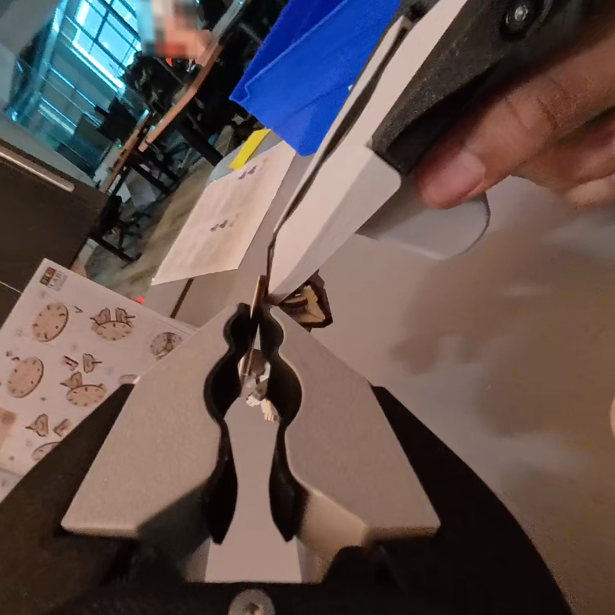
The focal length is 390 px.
For this image, determine the depth of the surface at (454, 389). In cm, please. Answer in JSON. -> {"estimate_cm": 19.5}
What's the distance from my viewpoint to the surface at (52, 553) (cm)? Answer in JSON. -> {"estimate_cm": 5.2}
Let me know the depth of the surface at (390, 336). In cm, please. Answer in JSON. -> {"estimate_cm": 24.0}
the surface at (356, 9) or the surface at (566, 381) nearer to camera
Answer in JSON. -> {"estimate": "surface at (566, 381)"}
